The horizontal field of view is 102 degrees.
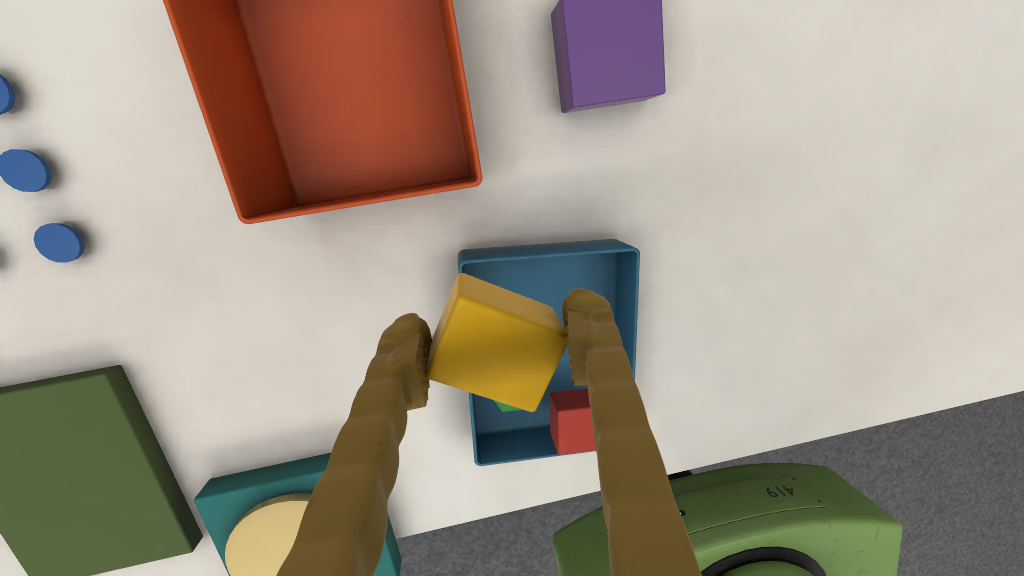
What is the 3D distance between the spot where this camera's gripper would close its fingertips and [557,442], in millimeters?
188

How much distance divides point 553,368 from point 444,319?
0.142 feet

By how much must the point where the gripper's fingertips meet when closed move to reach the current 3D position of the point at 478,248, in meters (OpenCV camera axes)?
(-0.022, -0.051, 0.172)

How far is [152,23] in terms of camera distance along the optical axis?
0.910ft

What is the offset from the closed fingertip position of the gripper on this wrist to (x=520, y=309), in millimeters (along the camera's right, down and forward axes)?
(9, -10, -20)

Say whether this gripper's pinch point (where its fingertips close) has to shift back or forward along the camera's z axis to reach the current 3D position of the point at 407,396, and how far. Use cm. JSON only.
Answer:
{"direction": "back", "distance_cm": 3.5}

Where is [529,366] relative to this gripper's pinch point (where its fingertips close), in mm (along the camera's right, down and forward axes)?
(12, 10, -25)

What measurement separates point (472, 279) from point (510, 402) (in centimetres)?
5.0

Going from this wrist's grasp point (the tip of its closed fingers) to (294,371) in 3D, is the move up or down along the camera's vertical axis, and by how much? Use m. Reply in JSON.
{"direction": "down", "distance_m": 0.053}

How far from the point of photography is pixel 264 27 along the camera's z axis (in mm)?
284

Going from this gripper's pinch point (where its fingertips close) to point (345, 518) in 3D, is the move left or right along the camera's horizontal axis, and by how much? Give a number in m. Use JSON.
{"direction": "left", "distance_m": 0.025}

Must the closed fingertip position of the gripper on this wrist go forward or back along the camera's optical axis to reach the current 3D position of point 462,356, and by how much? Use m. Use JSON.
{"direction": "back", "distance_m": 0.029}

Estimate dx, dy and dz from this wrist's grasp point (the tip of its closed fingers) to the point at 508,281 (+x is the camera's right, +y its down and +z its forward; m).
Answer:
(0.003, -0.024, 0.184)

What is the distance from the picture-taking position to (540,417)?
397 millimetres

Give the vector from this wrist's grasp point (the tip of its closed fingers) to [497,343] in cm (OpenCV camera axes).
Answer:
(0.1, 0.1, -2.9)

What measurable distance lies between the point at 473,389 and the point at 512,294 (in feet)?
0.138

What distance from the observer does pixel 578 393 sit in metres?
0.338

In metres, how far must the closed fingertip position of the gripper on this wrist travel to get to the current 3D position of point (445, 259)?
0.186

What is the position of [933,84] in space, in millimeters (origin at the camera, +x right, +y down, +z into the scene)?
(368, -177, 363)

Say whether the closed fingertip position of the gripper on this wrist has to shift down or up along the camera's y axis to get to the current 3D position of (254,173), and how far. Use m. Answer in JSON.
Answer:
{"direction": "up", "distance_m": 0.089}
